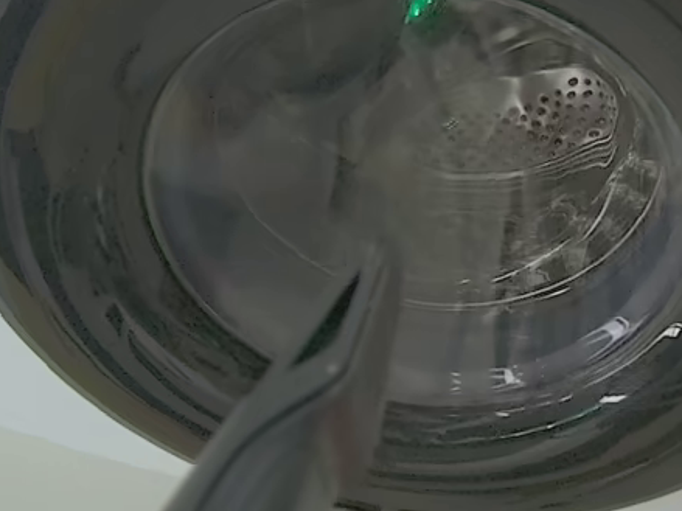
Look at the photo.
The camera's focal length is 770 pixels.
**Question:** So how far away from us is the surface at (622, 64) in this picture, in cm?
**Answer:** Approx. 34.0 cm.

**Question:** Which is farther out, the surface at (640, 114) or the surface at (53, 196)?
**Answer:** The surface at (53, 196).

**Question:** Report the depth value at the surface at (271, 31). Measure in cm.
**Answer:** Approx. 38.1 cm.

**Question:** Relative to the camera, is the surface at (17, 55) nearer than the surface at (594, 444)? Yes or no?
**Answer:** Yes.

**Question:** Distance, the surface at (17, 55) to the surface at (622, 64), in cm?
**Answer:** Approx. 27.2 cm.

